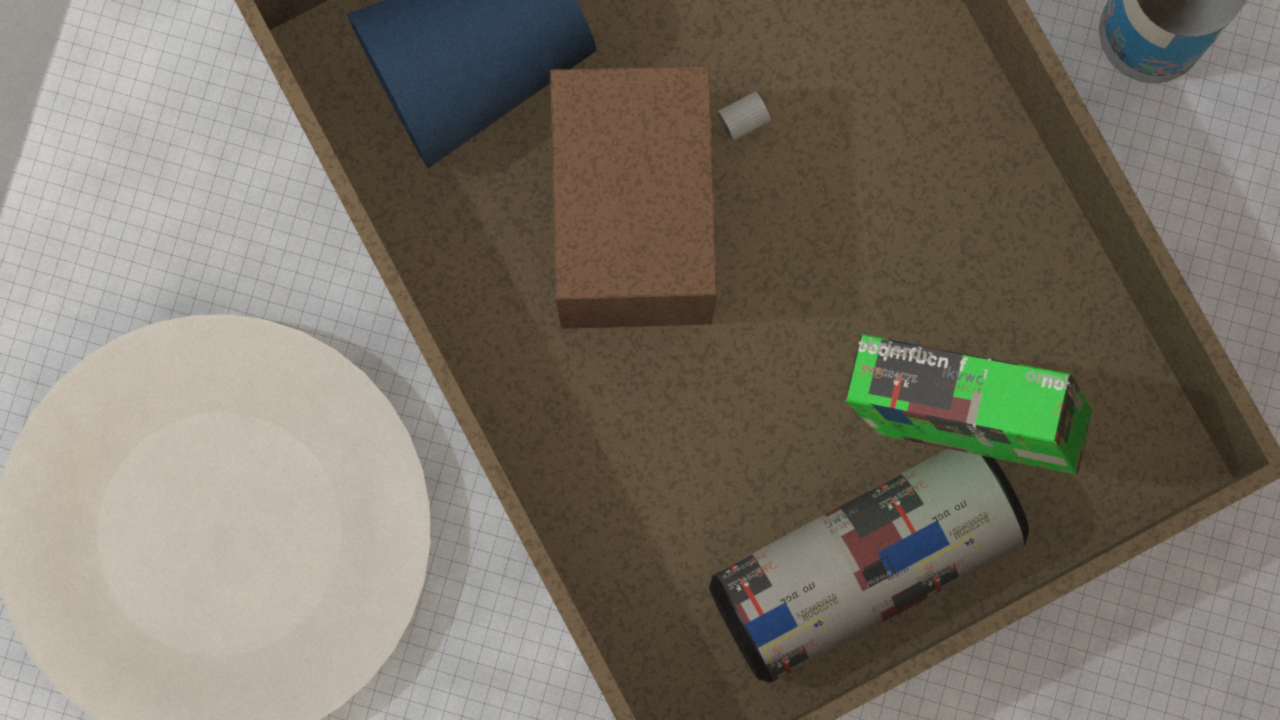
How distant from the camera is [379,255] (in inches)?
46.56

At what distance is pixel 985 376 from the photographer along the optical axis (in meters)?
1.127

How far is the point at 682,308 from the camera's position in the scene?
120.0cm

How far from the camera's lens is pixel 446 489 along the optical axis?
1.245 m

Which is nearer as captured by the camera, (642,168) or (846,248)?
(642,168)

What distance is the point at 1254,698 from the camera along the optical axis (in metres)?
1.233

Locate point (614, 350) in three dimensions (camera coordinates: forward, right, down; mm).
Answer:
(1250, -11, -4)

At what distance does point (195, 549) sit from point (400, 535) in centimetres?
9.3

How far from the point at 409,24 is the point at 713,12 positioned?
0.152 metres

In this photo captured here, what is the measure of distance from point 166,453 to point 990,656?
1.239ft

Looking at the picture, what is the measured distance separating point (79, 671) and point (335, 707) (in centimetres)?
11.4

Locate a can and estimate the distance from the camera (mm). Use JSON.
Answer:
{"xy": [868, 560], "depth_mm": 1185}

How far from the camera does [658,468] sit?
1243 millimetres

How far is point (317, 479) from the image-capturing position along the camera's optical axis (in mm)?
1241

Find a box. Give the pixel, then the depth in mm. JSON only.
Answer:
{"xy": [633, 196], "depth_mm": 1170}

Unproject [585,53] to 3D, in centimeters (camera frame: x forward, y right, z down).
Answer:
(122.4, -2.4, -13.5)

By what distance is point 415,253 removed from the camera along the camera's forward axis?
125.6 centimetres
